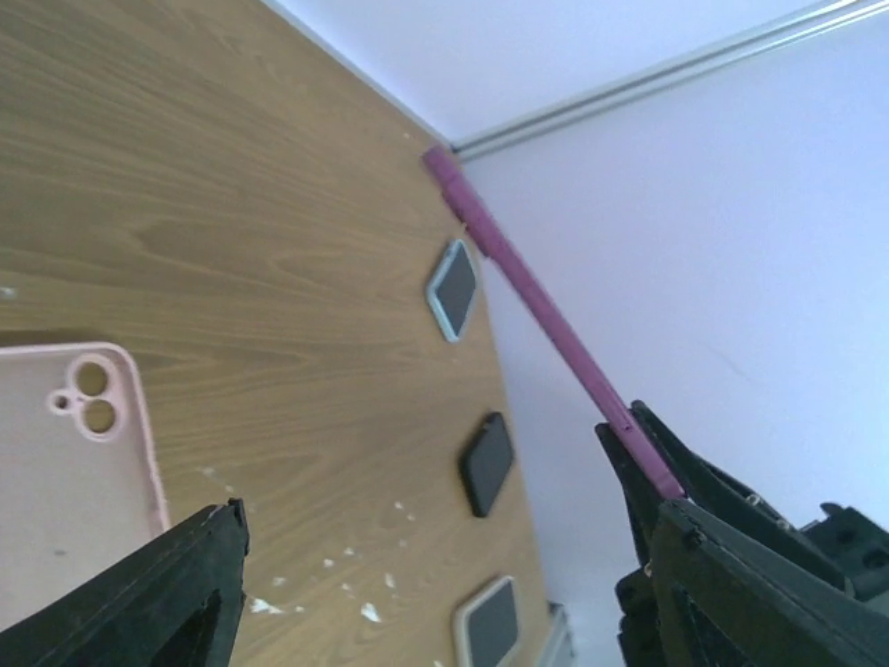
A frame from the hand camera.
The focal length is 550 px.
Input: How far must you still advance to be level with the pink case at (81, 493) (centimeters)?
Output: 11.2 cm
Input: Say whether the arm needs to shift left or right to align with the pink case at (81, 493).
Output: Left
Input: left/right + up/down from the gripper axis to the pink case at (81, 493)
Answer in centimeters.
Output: Left: 15.8 cm, down: 9.0 cm
